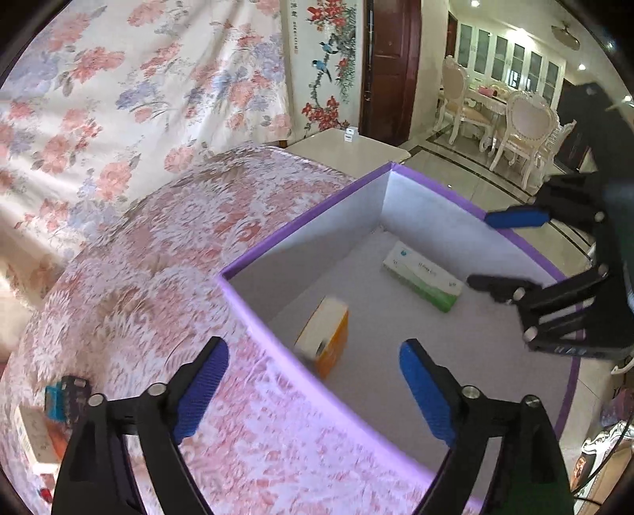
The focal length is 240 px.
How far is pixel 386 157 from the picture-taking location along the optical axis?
937mm

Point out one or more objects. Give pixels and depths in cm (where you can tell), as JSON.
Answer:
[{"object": "orange carton", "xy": [327, 340], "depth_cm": 17.6}, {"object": "floral cloth", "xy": [159, 258], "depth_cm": 33.8}, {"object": "green-and-white carton", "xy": [421, 277], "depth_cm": 27.5}, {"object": "purple box", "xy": [253, 301]}]

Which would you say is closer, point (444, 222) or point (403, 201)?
point (444, 222)

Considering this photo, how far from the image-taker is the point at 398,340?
0.249m

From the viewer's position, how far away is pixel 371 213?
0.304 meters

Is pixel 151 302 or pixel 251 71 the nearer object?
pixel 151 302

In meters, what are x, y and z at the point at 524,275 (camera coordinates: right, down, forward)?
(0.242, 0.002, 0.203)

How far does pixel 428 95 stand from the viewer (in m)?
1.901

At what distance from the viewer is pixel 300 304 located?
0.279 meters

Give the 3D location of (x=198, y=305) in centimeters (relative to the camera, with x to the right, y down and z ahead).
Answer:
(-14.7, 4.0, 28.7)

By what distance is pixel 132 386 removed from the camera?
0.219 metres

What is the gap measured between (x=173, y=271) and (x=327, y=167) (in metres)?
0.349

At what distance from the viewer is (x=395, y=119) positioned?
1.762 metres

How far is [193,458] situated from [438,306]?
32.5 cm

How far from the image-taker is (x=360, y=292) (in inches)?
11.25

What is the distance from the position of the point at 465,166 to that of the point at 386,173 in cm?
231.1

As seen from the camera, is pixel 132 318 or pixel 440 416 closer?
pixel 440 416

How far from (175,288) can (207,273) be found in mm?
53
